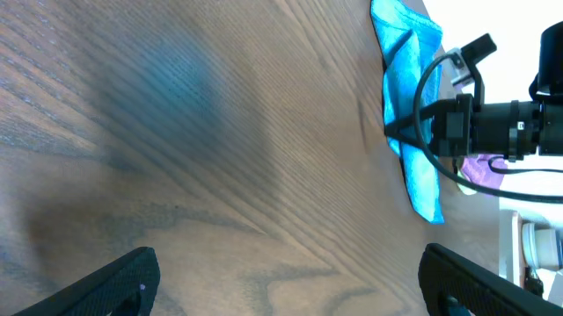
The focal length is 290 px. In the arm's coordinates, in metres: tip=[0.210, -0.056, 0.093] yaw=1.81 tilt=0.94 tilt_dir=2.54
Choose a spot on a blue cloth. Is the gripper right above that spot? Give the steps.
Blue cloth: at (409, 34)
Where the gripper would land: (154, 228)
Error right in the image: about 0.301 m
Error up in the image: about 0.230 m
Image right, in the arm's axes = (cos(yaw), sin(yaw)) = (cos(1.81), sin(1.81)) = (-0.237, 0.972)
Image up, in the arm's axes = (-sin(yaw), cos(yaw)) = (-0.972, -0.237)
Move = error right * image right + error up * image up = 0.301 * (-0.237, 0.972) + 0.230 * (-0.972, -0.237) = (-0.295, 0.238) m
New position = tip + move = (0.210, -0.056) + (-0.295, 0.238) = (-0.085, 0.182) m
Distance to move = sqrt((-0.295)^2 + 0.238^2) = 0.379 m
Lined up (within 0.02 m)? 0.379 >= 0.02, so no
